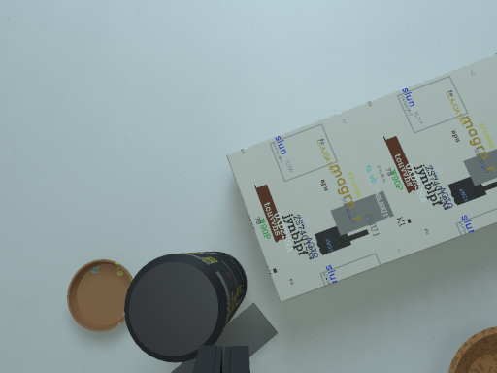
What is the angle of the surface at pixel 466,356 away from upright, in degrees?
42 degrees
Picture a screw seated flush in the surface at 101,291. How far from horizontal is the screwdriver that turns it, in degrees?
90 degrees
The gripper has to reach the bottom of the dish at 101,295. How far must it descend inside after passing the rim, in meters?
0.008 metres
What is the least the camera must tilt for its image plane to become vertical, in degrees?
80 degrees
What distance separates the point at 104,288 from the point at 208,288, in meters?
0.173 metres
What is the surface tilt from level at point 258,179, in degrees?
0 degrees
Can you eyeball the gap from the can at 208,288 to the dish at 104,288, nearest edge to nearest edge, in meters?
0.039 metres
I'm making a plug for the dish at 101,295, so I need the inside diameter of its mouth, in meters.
0.054 metres
